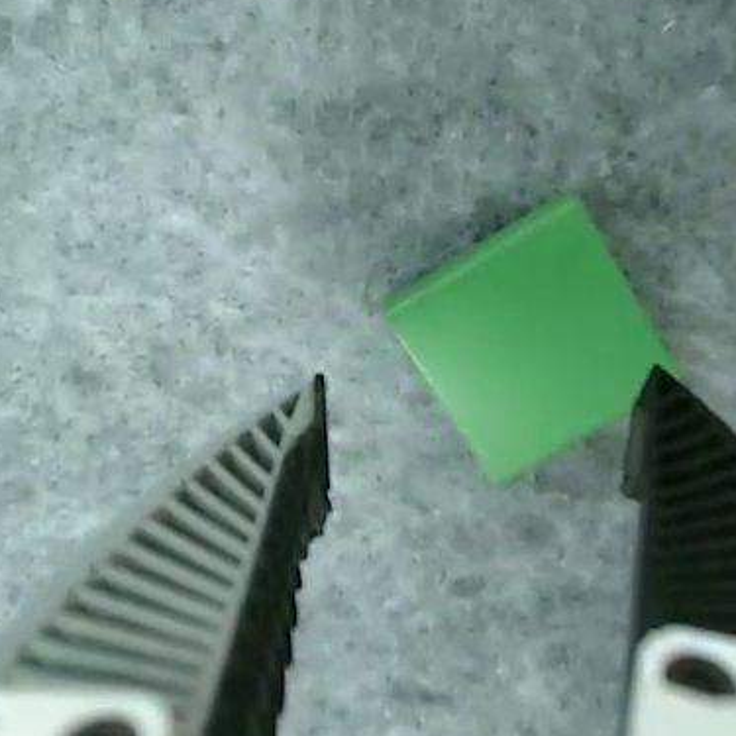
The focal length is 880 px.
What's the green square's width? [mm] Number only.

35

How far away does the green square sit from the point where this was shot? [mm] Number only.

140

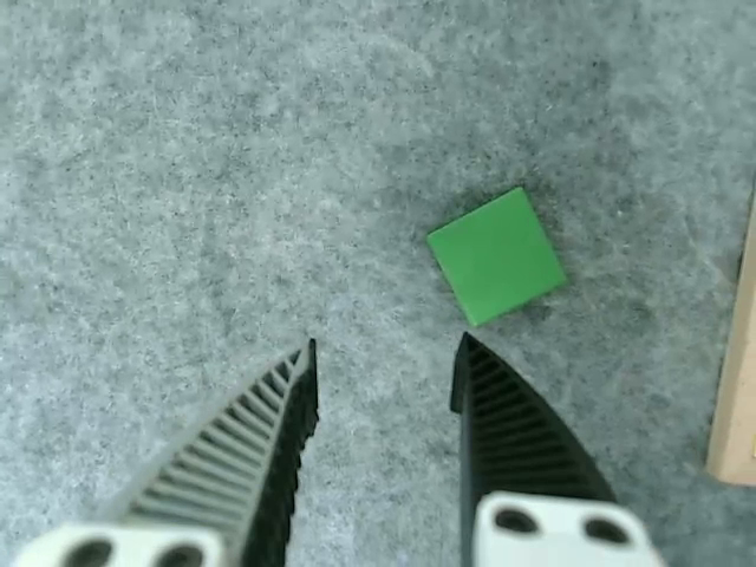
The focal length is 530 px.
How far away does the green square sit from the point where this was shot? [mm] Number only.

179

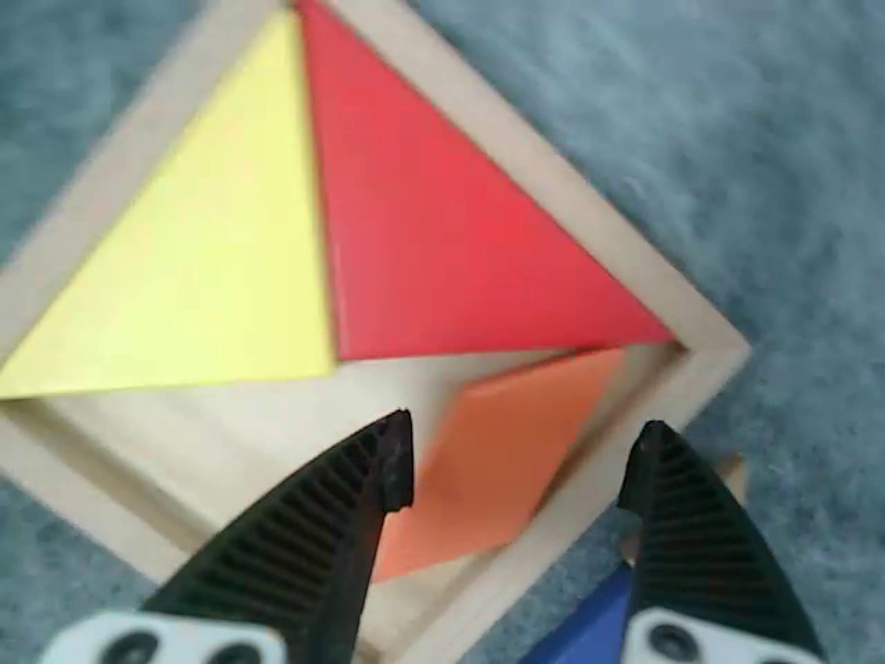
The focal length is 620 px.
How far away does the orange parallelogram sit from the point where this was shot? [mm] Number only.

131

